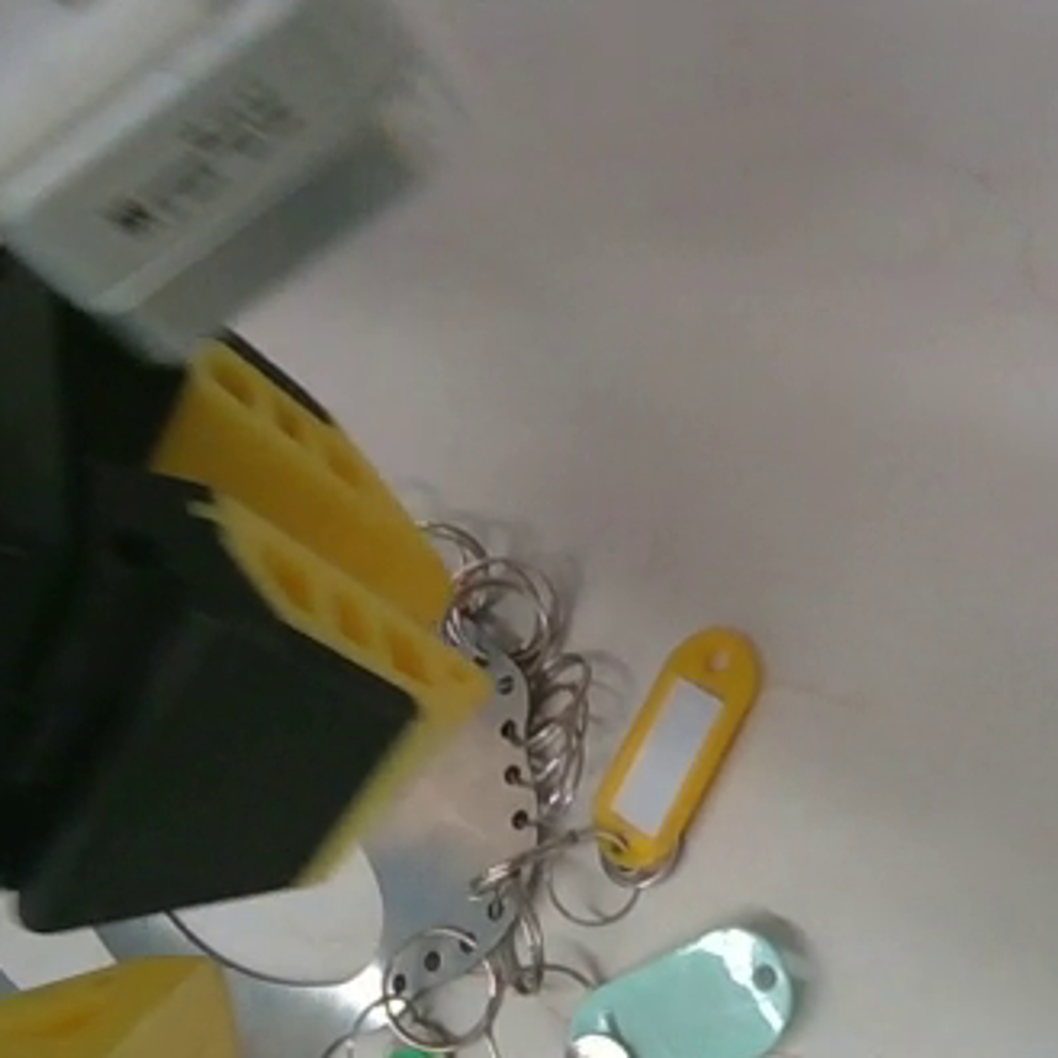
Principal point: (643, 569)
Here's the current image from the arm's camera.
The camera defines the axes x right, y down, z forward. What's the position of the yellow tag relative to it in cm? (1.1, 2.4, 24.2)
